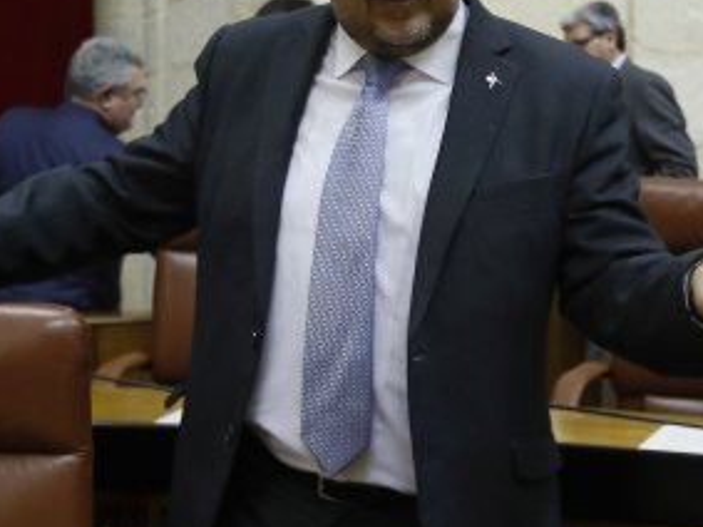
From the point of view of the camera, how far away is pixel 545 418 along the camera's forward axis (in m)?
1.55

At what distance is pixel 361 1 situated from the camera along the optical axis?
59.6 inches

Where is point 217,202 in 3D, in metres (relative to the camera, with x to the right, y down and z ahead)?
(-0.14, -0.06, 1.59)

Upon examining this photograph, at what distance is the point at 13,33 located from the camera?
6.95m

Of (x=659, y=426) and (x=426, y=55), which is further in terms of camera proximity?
(x=659, y=426)

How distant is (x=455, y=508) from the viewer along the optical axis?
57.7 inches

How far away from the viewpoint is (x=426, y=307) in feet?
4.77

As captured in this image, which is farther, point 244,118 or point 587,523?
point 587,523

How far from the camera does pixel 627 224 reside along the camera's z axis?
150 cm

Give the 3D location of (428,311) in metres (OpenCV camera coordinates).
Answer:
(0.08, 0.05, 1.46)

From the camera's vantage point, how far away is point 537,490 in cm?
153

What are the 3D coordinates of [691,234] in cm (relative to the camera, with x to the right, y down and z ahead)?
(69, -6, 295)

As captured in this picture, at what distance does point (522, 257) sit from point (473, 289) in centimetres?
6

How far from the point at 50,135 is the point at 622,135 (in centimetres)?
291

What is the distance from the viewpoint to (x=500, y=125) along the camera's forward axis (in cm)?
150

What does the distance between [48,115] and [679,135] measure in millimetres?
1771

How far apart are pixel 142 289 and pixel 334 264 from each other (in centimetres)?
468

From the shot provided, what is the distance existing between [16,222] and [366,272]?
0.43m

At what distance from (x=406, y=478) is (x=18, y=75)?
5.79 metres

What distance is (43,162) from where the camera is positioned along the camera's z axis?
422 centimetres
